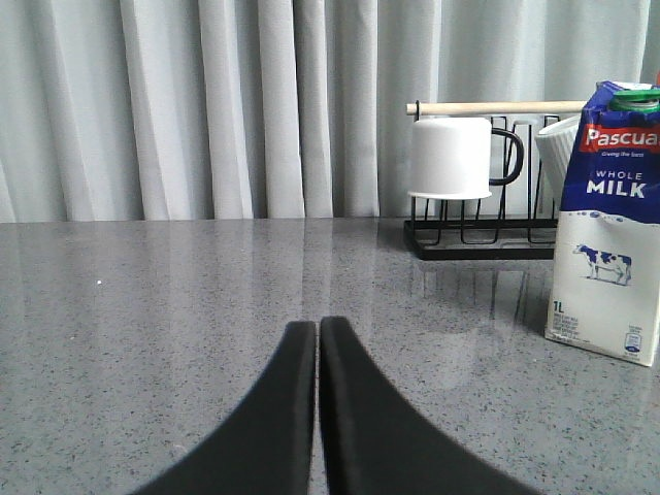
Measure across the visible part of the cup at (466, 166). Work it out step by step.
Real span ≈ 8.7 cm
Edges: (466, 118), (466, 198)
Span in pixels = 198 - 118 = 80 px
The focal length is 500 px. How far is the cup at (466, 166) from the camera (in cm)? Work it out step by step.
Depth = focal length × real span / span in pixels = 500 × 8.7 / 80 = 54.4 cm
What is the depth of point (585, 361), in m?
0.386
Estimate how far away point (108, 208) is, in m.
0.788
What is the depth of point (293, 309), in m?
0.475
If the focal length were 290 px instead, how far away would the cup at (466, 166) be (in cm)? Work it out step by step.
Depth = focal length × real span / span in pixels = 290 × 8.7 / 80 = 31.5 cm
